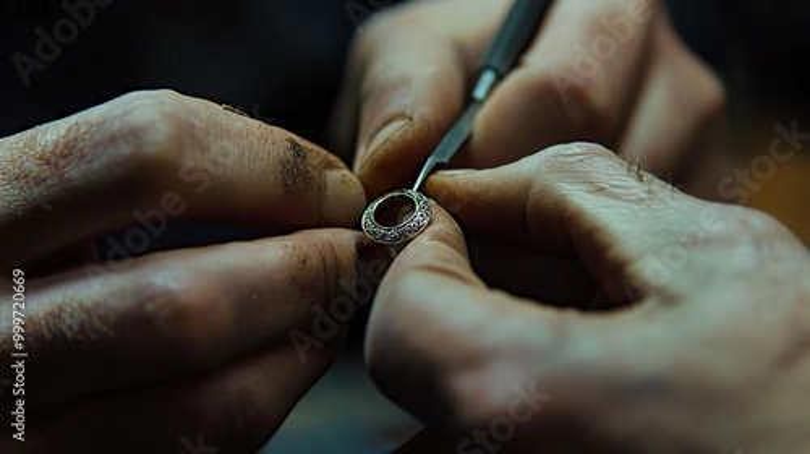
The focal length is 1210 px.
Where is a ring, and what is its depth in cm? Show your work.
Pixel: (400, 227)
Opposite edges: (363, 231), (430, 206)
Size in pixels = sqrt((430 - 363)^2 + (231 - 206)^2) = 72 px
Actual size: about 1.9 cm
Depth = focal length * actual size / size in pixels = 1210 * 1.9 / 72 = 31.9 cm
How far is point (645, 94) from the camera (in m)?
0.441
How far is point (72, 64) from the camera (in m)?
0.441
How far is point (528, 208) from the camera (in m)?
0.320
